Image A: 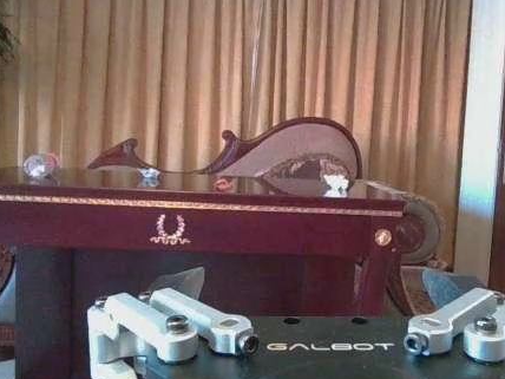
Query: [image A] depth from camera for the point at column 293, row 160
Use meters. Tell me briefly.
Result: It's 2.50 m away.
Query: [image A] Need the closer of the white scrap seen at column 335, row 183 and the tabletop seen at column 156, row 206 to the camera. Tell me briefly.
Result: The tabletop, it seems.
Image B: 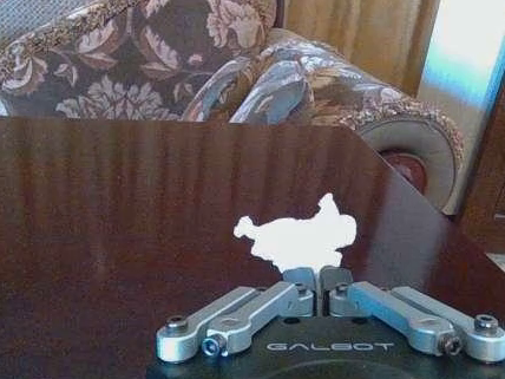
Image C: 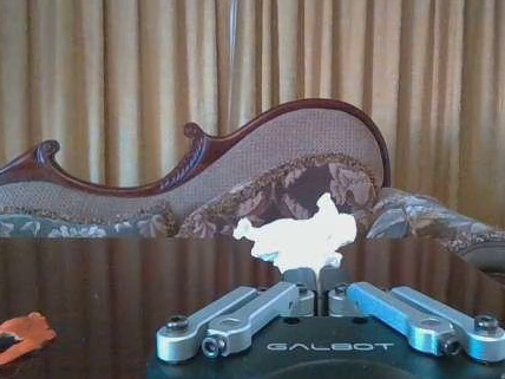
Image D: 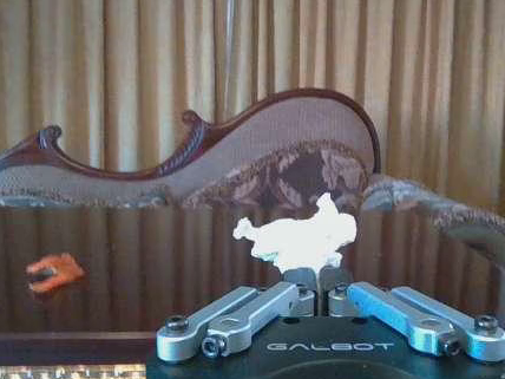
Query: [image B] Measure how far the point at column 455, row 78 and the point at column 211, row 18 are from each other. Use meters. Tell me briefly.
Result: I'd say 1.01 m.
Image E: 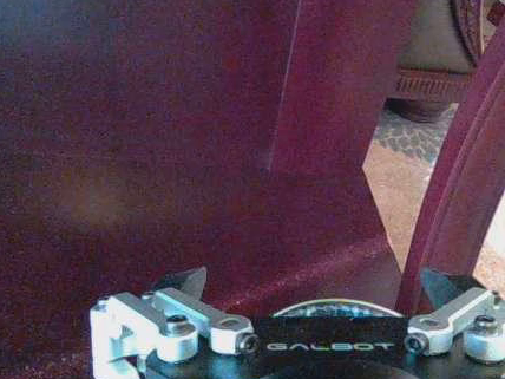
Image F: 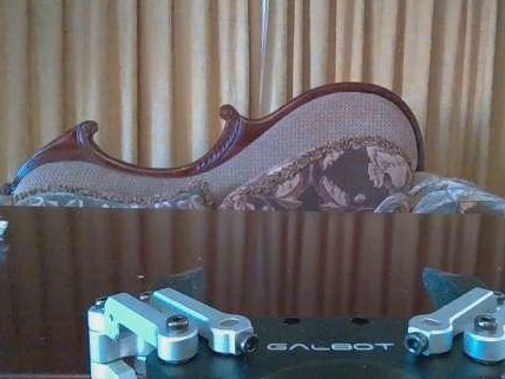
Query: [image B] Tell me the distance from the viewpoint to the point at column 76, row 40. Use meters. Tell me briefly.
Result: Around 1.20 m.
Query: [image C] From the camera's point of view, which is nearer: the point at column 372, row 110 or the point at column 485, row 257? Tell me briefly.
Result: Pretty sure it's the point at column 485, row 257.
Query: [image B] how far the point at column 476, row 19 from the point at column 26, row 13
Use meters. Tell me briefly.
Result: My estimate is 1.47 m.
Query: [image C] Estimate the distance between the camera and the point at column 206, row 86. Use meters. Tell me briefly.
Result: The point at column 206, row 86 sits about 2.30 m away.
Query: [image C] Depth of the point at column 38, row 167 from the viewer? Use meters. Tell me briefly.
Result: Estimated at 1.86 m.
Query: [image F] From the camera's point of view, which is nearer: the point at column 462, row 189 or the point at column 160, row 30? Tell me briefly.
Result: The point at column 462, row 189 is closer.
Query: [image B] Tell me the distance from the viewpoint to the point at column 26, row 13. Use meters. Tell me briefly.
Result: Roughly 1.34 m from the viewpoint.
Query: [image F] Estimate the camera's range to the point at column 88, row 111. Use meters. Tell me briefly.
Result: Around 2.38 m.
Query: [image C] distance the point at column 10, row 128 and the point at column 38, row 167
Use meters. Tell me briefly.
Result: About 0.66 m, straight-line.
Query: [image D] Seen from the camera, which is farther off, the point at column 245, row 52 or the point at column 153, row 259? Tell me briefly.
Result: Farther: the point at column 245, row 52
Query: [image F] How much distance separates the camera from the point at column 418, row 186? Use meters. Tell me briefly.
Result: About 1.60 m.
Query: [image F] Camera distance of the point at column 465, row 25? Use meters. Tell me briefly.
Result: It's roughly 2.30 m from the lens.
